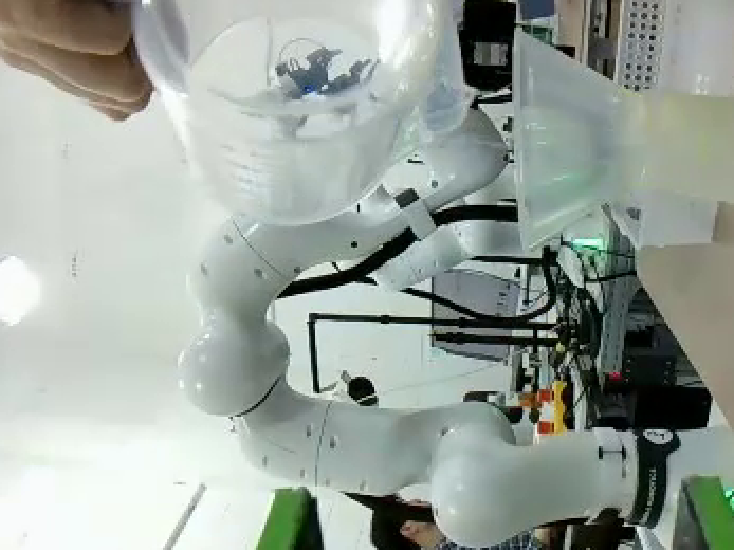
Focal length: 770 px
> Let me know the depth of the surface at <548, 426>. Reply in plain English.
Measured from the camera, the surface at <548, 426> is 80.0in away.
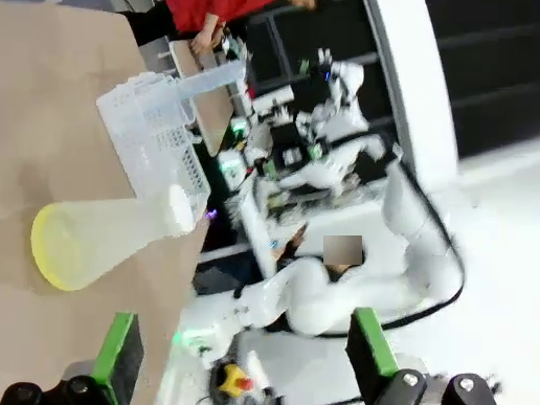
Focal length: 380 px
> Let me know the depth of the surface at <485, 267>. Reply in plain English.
Measured from the camera, the surface at <485, 267> is 126.9in away.
